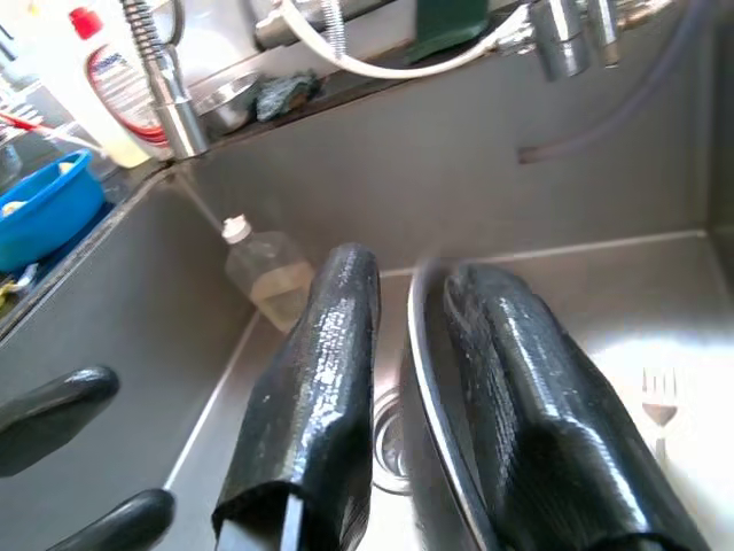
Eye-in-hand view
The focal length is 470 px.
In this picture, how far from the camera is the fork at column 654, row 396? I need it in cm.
34.6 centimetres

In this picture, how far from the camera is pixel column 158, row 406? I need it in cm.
48.1 centimetres

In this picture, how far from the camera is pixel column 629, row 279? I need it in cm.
42.4 centimetres

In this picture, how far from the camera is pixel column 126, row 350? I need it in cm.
46.1 centimetres

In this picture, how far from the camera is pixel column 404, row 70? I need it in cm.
37.2 centimetres

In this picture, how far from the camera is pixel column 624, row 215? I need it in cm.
43.0 centimetres

